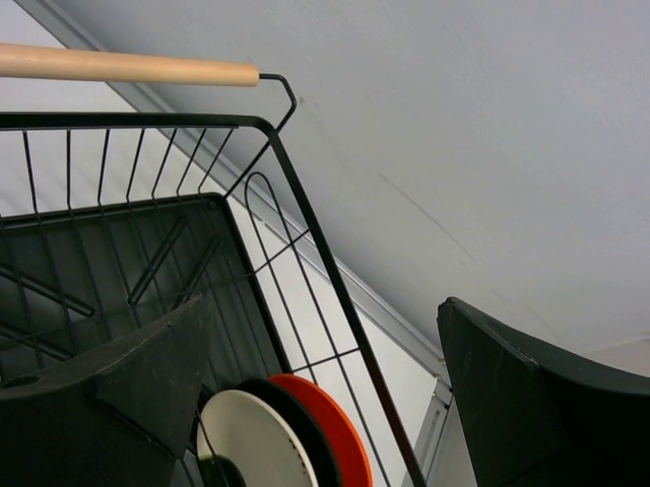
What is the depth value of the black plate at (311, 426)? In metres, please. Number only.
0.314
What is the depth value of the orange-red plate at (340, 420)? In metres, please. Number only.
0.327
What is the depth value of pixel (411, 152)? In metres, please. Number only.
0.468
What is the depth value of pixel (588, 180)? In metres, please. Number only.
0.398
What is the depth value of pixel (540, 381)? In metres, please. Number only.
0.078
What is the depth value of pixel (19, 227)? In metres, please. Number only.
0.374
